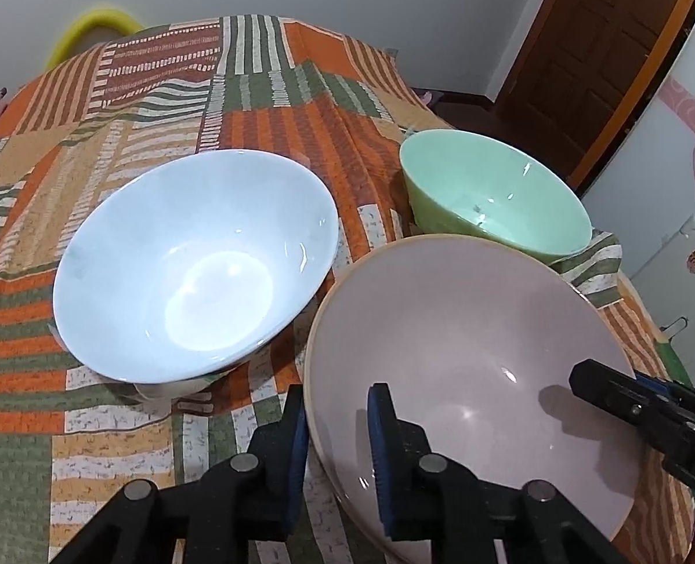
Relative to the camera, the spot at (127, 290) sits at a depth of 16.9cm.
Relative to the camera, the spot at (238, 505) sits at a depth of 6.3cm.
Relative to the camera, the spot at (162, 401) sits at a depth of 14.6cm.
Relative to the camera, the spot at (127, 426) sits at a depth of 14.0cm.
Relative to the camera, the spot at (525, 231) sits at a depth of 25.0cm.
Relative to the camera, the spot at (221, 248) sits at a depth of 20.2cm.
